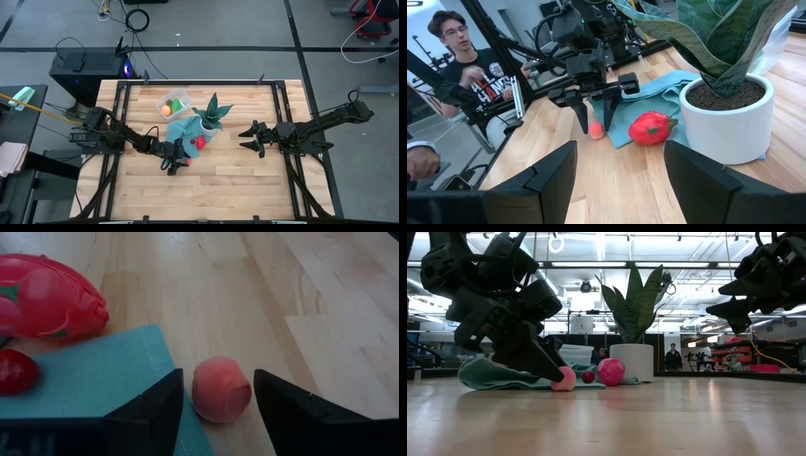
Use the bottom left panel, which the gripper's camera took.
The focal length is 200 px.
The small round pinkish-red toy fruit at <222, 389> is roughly 29 mm across.
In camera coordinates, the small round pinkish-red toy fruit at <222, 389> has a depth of 95 mm.
